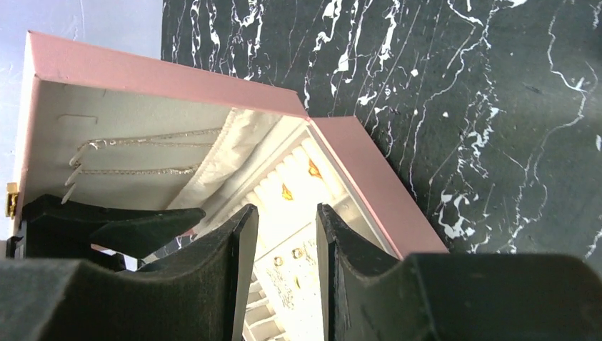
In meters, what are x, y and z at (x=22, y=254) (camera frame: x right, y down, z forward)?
(-0.175, 0.053, 0.192)

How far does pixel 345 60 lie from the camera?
331mm

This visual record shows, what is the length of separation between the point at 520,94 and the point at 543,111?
0.021 m

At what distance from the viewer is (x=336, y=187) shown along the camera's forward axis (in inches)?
10.30

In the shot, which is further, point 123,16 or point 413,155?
point 123,16

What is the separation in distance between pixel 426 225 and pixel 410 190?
0.133 feet

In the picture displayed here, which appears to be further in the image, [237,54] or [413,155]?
[237,54]

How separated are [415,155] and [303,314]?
18.6 centimetres

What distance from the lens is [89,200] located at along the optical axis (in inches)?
9.50

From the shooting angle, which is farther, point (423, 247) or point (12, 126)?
point (12, 126)

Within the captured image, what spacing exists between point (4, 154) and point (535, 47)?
0.723 meters

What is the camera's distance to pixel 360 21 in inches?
12.46

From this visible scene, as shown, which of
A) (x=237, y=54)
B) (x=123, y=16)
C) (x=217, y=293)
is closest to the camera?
(x=217, y=293)

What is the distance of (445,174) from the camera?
27.5 centimetres

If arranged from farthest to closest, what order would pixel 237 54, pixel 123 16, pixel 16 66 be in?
pixel 123 16, pixel 16 66, pixel 237 54

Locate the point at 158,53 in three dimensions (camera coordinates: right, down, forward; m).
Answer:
(-0.277, -0.228, 0.601)

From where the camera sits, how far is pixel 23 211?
0.207 meters

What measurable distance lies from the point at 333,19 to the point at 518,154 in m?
0.225

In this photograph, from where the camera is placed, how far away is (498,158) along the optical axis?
0.248m

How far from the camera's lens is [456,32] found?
0.260 metres

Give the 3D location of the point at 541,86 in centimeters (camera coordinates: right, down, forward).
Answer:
(17.7, -6.2, 22.6)

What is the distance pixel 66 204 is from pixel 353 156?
22.1cm

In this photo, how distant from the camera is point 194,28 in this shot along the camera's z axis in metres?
0.511
